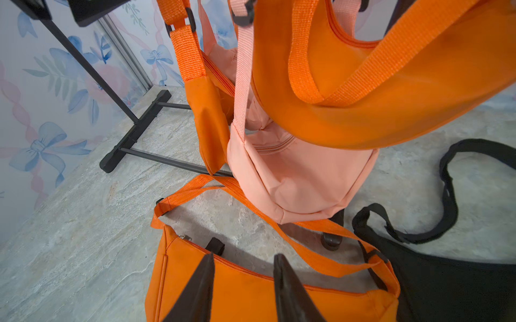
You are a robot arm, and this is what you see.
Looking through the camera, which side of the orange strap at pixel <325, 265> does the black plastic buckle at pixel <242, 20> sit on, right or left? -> Left.
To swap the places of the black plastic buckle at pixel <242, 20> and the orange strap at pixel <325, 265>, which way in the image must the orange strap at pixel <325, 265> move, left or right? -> Left.
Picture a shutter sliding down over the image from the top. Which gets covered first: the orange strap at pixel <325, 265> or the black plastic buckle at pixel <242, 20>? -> The black plastic buckle.
